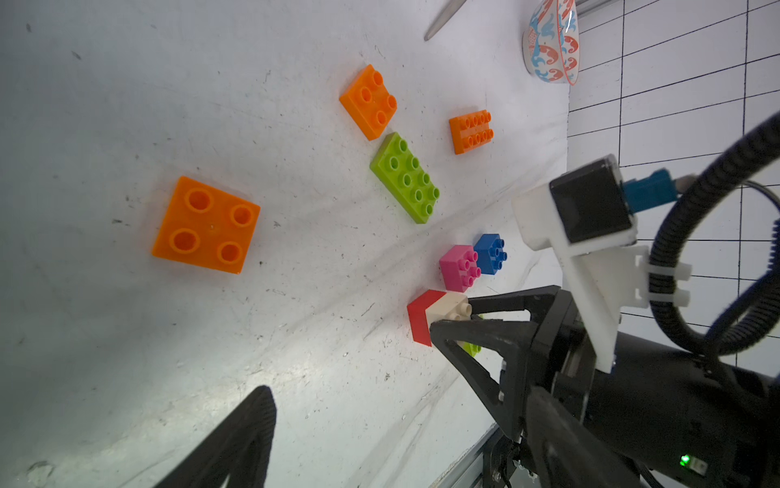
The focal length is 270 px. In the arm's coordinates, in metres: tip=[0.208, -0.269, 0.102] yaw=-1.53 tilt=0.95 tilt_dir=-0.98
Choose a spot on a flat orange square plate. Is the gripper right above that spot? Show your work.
Flat orange square plate: pixel (206, 226)
Spot straight below the gripper: (285, 340)
Error right in the image: about -0.038 m
Error up in the image: about 0.058 m
Image right, in the arm's axes = (cos(yaw), sin(yaw)) = (cos(-1.53), sin(-1.53)) = (0.041, -0.999)
Image up, in the arm's axes = (-sin(yaw), cos(yaw)) = (0.999, 0.041)
Move = error right * image right + error up * image up = -0.038 * (0.041, -0.999) + 0.058 * (0.999, 0.041) = (0.056, 0.040) m
New position = tip + move = (0.208, -0.269) + (0.056, 0.040) = (0.264, -0.229) m
Length of the move = sqrt(0.056^2 + 0.040^2) = 0.069 m
Lined up (within 0.02 m)? 0.069 >= 0.02, so no
